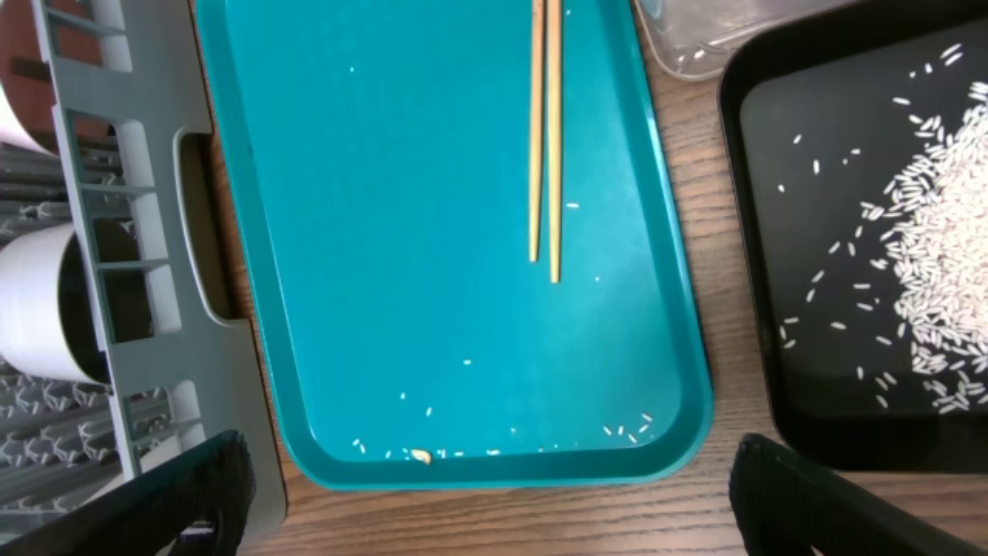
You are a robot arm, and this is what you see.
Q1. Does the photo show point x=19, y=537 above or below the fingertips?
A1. below

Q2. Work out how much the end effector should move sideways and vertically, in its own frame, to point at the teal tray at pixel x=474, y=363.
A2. 0.011 metres left; 0.110 metres down

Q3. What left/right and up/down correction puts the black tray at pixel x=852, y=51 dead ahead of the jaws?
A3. 0.161 metres right; 0.070 metres up

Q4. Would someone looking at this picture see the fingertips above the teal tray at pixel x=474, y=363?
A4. no

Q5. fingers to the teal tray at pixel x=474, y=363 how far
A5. 0.222 metres

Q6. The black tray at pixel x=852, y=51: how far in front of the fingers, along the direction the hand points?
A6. 0.172 metres

